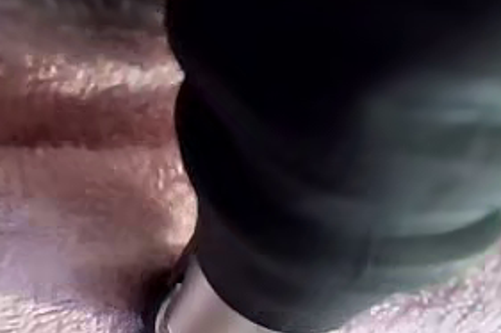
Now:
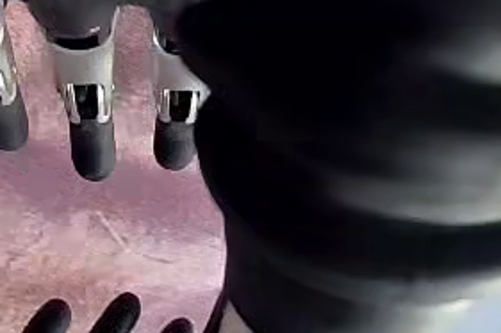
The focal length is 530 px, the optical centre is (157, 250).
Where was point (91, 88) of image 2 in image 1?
moved
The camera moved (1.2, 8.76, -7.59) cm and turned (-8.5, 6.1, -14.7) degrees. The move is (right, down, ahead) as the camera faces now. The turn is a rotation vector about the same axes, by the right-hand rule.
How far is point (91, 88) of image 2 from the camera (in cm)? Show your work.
In image 1: it moved, so can't triangulate
Depth ≈ 16.1 cm
